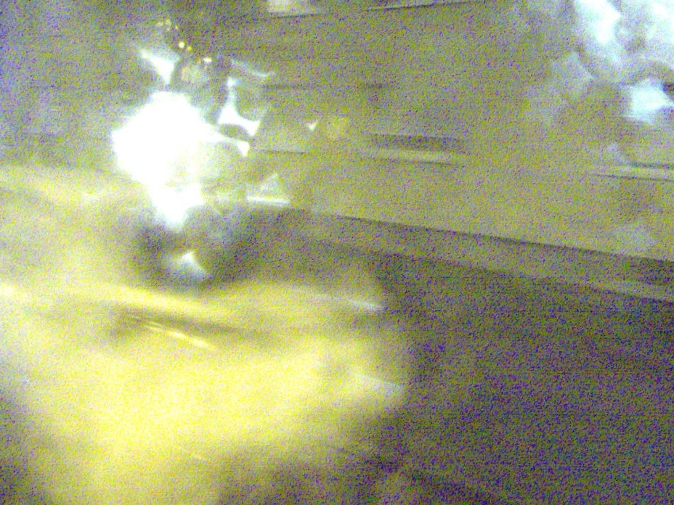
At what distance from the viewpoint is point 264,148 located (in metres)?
15.8

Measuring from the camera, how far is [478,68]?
12.0 meters

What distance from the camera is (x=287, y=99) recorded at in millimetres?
15616

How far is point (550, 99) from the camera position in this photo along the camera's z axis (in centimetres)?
1113

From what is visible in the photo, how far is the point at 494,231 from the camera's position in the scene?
1187cm

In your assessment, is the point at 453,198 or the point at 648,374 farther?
the point at 453,198

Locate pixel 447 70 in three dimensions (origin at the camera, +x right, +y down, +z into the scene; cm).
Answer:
(197, -313, 1251)

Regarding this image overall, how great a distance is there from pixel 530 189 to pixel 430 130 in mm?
2437

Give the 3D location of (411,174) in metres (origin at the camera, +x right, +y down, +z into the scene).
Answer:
(1.39, -1.38, 13.07)

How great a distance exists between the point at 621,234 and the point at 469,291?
282cm

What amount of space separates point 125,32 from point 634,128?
46.0 feet

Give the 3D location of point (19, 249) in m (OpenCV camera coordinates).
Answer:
(-1.20, -0.02, 2.96)

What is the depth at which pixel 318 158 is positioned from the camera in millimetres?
14716

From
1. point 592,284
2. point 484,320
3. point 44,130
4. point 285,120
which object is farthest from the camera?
point 44,130

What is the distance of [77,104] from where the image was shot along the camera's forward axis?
830 inches

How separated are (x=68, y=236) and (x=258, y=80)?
13445 mm

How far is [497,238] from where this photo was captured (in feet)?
39.1

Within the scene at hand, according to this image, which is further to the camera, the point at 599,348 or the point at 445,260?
the point at 445,260

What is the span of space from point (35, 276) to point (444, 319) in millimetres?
5775

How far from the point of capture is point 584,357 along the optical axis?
6.75 metres

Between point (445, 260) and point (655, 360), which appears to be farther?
point (445, 260)

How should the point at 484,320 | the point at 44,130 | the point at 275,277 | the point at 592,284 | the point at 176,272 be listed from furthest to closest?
the point at 44,130 > the point at 592,284 > the point at 484,320 > the point at 275,277 > the point at 176,272

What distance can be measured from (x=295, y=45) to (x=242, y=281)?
12822mm
